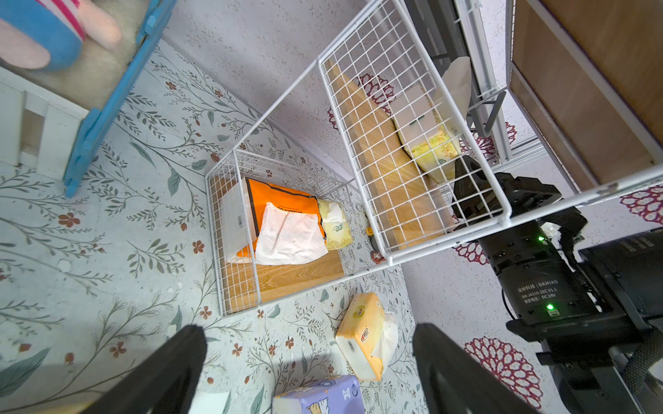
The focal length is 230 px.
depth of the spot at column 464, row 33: 423 millimeters
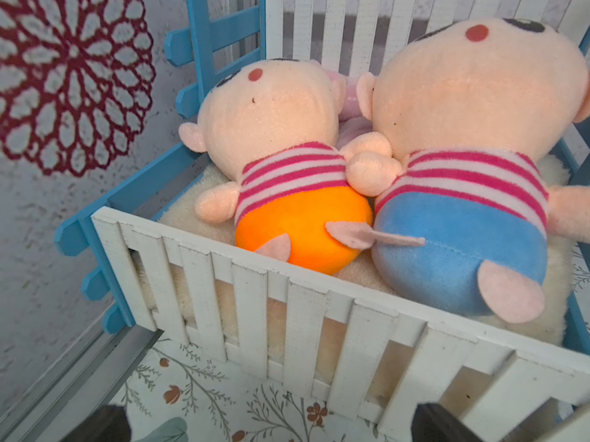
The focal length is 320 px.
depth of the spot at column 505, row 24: 184 millimeters
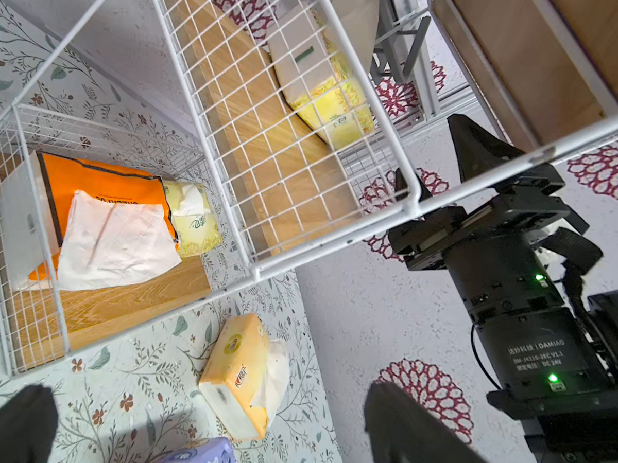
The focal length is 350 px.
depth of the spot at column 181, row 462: 315 millimeters
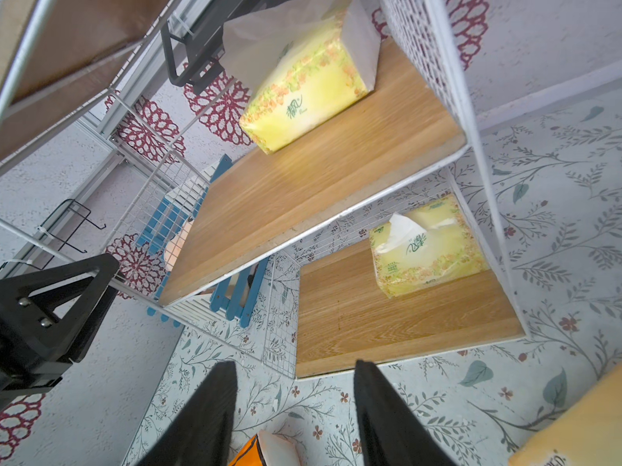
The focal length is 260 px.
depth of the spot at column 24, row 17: 100 millimeters
